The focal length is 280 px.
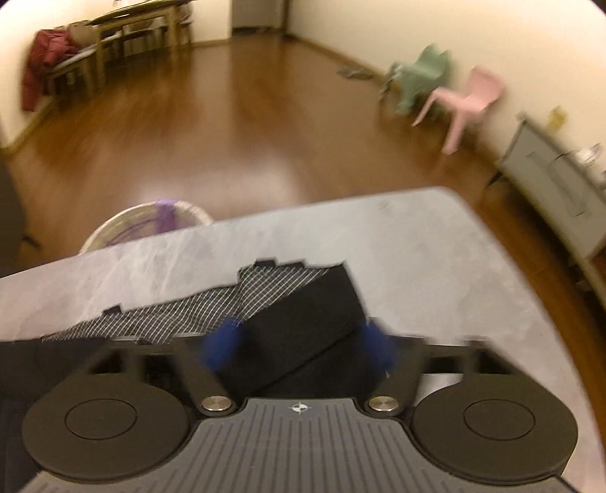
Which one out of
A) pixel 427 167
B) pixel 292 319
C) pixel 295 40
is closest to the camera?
pixel 292 319

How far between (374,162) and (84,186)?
1331mm

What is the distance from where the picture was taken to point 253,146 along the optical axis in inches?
47.37

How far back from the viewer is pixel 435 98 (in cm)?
133.4

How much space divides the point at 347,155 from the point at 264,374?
48.14 inches

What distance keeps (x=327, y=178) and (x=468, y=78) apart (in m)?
1.265

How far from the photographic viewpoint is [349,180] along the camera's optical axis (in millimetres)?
1102

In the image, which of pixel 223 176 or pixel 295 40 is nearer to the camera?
pixel 223 176

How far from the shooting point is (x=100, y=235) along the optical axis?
41.3 centimetres

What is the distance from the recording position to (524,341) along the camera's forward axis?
0.178 meters

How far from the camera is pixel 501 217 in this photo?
1.062 metres

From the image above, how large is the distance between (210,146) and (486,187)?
136.6 centimetres

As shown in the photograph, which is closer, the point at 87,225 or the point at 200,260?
the point at 200,260

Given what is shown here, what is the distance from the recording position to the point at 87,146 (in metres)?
1.189

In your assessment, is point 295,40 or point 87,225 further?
point 295,40

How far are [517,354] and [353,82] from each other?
2.290 m

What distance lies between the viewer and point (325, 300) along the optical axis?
0.141 meters

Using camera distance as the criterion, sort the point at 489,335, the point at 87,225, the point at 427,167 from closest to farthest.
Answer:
the point at 489,335
the point at 87,225
the point at 427,167

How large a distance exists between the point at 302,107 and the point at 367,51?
1.280 metres

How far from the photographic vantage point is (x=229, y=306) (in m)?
0.146

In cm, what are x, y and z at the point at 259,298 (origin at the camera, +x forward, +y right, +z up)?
(14.4, -2.2, -2.3)

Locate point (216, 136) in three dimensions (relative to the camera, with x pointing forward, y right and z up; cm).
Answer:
(124.4, -41.5, 56.7)

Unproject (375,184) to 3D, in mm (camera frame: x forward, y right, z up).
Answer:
(1102, 293, 283)
